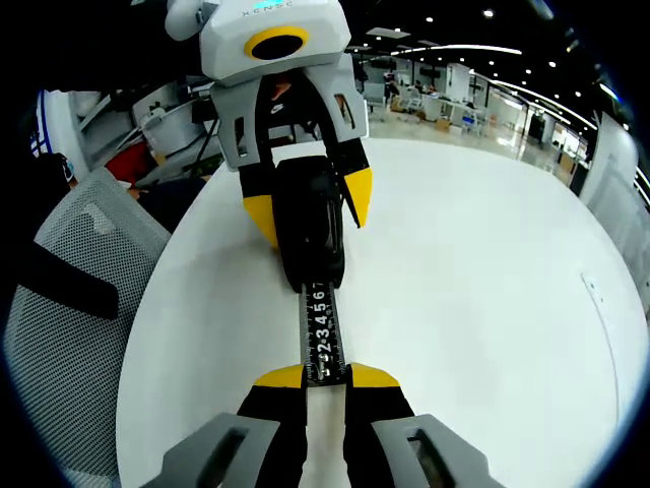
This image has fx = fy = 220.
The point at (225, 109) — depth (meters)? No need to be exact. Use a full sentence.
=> The range from the camera to the point at (225, 109) is 0.11 meters.
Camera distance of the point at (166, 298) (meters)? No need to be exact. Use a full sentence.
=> The camera is separated from the point at (166, 298) by 0.18 meters.
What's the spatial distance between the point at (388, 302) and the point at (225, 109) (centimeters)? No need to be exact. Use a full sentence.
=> The distance of the point at (388, 302) from the point at (225, 109) is about 19 centimeters.
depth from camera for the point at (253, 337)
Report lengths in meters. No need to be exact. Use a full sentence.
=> The camera is separated from the point at (253, 337) by 0.15 meters.
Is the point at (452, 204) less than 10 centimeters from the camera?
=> nope
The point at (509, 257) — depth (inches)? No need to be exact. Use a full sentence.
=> Relative to the camera, the point at (509, 257) sits at a depth of 7 inches.
